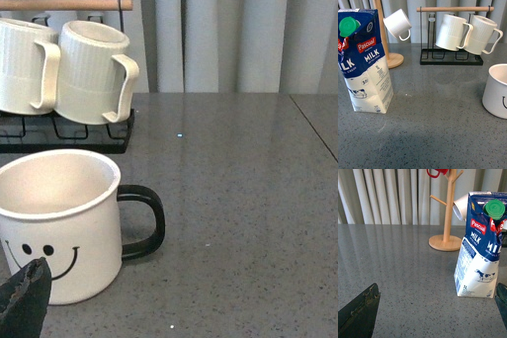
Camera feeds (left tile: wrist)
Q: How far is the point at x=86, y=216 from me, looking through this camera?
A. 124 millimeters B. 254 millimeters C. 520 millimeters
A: B
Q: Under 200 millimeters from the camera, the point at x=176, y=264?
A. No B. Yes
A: A
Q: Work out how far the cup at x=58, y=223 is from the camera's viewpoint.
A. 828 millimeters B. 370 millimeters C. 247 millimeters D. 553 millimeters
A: C
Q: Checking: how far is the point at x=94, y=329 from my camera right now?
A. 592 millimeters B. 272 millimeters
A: B
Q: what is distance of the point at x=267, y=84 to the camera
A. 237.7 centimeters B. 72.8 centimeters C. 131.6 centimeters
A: B
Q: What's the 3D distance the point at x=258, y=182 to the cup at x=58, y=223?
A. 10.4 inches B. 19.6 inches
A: A
